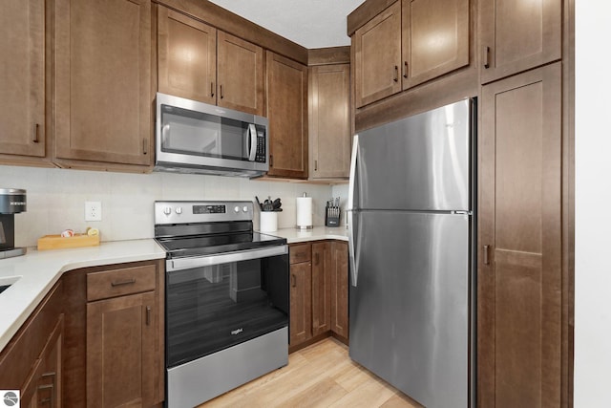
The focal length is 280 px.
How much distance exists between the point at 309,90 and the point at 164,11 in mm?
1183

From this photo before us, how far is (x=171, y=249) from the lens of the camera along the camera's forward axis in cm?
154

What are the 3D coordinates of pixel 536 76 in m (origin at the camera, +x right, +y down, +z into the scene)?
(0.96, -0.53, 1.17)

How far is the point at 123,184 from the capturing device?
193 cm

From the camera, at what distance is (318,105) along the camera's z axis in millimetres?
2484

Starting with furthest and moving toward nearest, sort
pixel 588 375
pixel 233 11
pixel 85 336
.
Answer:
1. pixel 233 11
2. pixel 85 336
3. pixel 588 375

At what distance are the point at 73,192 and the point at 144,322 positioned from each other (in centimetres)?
98

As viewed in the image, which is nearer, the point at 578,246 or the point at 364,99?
the point at 578,246

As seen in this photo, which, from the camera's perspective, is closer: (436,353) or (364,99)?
(436,353)

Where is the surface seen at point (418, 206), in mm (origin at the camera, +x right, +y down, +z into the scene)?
(625, 16, 1560)

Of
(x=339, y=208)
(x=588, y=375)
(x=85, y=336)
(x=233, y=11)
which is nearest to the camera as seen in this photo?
(x=588, y=375)

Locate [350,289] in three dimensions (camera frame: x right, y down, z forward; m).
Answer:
(0.33, 0.63, 2.08)

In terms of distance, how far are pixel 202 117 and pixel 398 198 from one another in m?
1.36

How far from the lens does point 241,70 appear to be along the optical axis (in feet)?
6.88

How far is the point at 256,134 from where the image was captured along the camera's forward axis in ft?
6.79

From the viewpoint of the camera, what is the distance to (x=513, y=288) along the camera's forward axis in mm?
1260

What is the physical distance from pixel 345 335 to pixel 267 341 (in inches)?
25.3

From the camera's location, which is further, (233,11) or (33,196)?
(233,11)

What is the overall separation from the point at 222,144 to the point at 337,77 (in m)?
1.20

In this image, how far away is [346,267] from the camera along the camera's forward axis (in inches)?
86.0

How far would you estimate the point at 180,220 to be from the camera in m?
2.10

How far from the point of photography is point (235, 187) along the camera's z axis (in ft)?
7.91

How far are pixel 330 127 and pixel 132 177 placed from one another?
5.23ft
